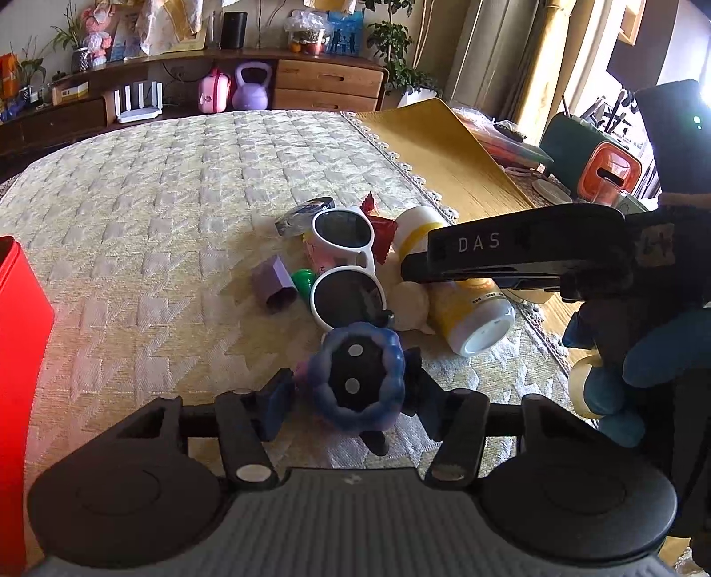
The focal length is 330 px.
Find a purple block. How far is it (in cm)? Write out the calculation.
Position in the image: (272, 285)
Endpoints: (260, 263), (284, 308)
Size in pixels = √((284 − 260)² + (308 − 263)²) = 51 px
Real size ≈ 3.2 cm
Distance from the camera = focal length × real size / size in pixels = 330 × 3.2 / 51 = 20.7 cm
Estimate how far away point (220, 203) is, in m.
0.27
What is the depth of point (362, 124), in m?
0.49
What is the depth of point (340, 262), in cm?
20.7
